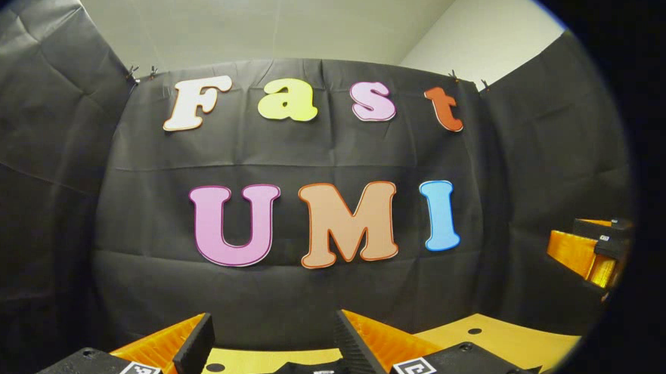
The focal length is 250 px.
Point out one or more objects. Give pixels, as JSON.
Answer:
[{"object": "wooden tabletop", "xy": [499, 341]}]

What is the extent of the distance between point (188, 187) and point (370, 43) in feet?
7.426

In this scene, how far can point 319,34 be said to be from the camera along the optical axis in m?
1.876

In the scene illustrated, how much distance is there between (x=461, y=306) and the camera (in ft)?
2.329

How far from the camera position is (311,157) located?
0.831m

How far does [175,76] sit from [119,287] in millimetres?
1131

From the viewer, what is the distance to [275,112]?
88.0 centimetres

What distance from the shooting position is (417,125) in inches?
36.53

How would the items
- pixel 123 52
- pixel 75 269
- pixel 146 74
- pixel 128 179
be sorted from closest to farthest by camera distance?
pixel 75 269 < pixel 128 179 < pixel 146 74 < pixel 123 52

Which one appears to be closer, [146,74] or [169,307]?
[169,307]

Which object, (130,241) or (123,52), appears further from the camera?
(123,52)

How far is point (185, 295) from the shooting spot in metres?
0.580

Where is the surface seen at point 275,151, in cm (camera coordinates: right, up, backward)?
(-19.9, 14.4, -82.1)

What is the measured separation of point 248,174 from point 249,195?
0.084 meters

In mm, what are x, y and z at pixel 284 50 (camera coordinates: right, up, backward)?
(-394, 1616, -2079)

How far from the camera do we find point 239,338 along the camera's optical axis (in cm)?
57.9

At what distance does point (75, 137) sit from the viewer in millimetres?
444

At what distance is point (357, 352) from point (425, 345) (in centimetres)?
3.5
